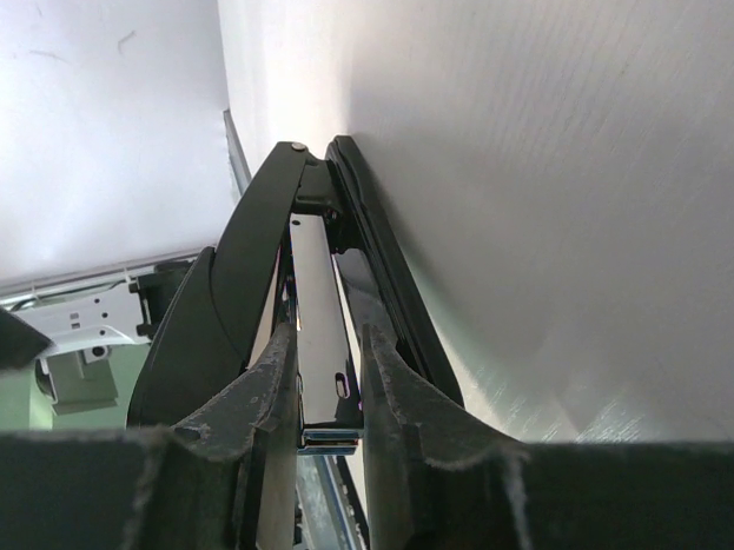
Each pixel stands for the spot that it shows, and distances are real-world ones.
Operator: How far apart, point to point, are point (529, 305) and point (50, 204)?
Robot: 32.4 inches.
Operator: How far apart, point to point, are point (637, 309) and point (397, 421)?
Robot: 1.9 inches.
Operator: How far apart, point to point, are point (507, 91) and point (675, 406)?
Robot: 2.8 inches.
Operator: What's the depth of point (50, 204) in this frame?
Robot: 29.4 inches.
Operator: Find the distance between point (397, 421) and the camera.
Robot: 3.1 inches.
